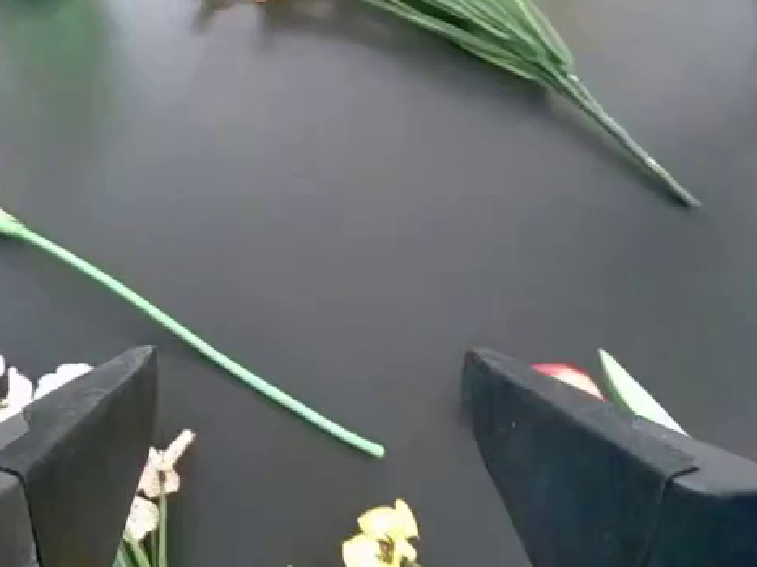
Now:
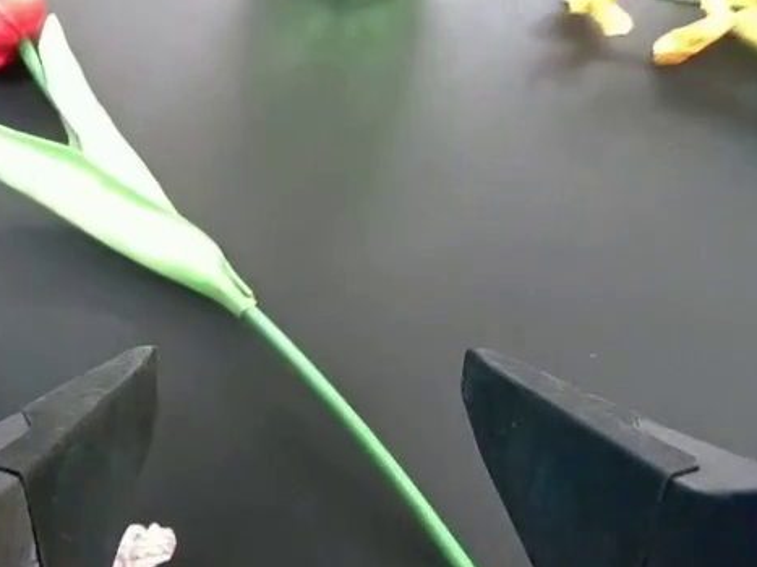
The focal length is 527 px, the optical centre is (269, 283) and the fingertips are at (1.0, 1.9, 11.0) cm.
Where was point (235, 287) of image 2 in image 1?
[6, 219]
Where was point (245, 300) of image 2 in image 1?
[14, 225]
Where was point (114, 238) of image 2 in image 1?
out of view
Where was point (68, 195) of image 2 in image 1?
out of view
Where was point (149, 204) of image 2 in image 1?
out of view
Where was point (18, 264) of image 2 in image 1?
out of view
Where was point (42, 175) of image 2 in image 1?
out of view
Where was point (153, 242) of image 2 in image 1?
out of view
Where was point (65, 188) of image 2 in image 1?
out of view
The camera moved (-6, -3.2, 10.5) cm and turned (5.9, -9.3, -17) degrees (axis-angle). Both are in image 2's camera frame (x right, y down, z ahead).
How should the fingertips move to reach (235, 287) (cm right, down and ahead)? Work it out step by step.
Same point in image 1: (6, 219)
Lens distortion: small
Without the rotation = (6, 219) rotated by (-5.9, 9.3, 17) degrees = (127, 219)
Parallax in x = 127 − 235 = -108 px
Pixels from centre = 127 − 269 = -142 px
Depth = (focal length × move right − pixels from centre × move ahead) / parallax = (527 × (-6) − (-142) × 10.5) / (-108) = (-3162 − (-1491)) / (-108) = -1671 / (-108) = 15.5 cm
Right of the camera = (x − centre x) × depth / focal length = (235 − 269) × 15.5 / 527 = -1.0 cm
Down from the camera = (y − centre y) × depth / focal length = (287 − 283) × 15.5 / 527 = 0.1 cm
From the fingertips = (right, down, depth) − fingertips = (-1.0, 0.1, 15.5) − (1.0, 1.9, 11.0) = (-2.0, -1.8, 4.5) cm
If I closed now, would that point be between the fingertips? no
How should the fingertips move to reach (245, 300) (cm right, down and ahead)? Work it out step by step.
Same point in image 1: (14, 225)
Lens distortion: small
Without the rotation = (14, 225) rotated by (-5.9, 9.3, 17) degrees = (132, 226)
Parallax in x = 132 − 245 = -113 px
Pixels from centre = 132 − 269 = -137 px
Depth = (focal length × move right − pixels from centre × move ahead) / parallax = (527 × (-6) − (-137) × 10.5) / (-113) = (-3162 − (-1438.5)) / (-113) = -1723.5 / (-113) = 15.3 cm
Right of the camera = (x − centre x) × depth / focal length = (245 − 269) × 15.3 / 527 = -0.7 cm
Down from the camera = (y − centre y) × depth / focal length = (300 − 283) × 15.3 / 527 = 0.5 cm
From the fingertips = (right, down, depth) − fingertips = (-0.7, 0.5, 15.3) − (1.0, 1.9, 11.0) = (-1.7, -1.4, 4.3) cm
If I closed now, would that point be between the fingertips? no
